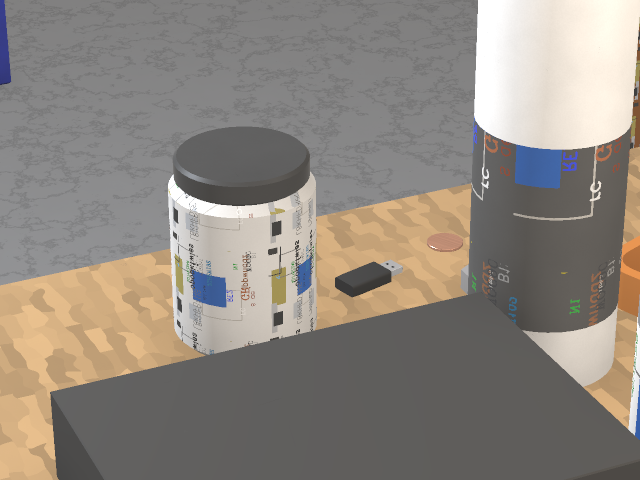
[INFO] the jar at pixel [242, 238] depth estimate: 112.5 cm
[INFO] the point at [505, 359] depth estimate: 106.7 cm
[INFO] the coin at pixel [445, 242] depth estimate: 130.0 cm
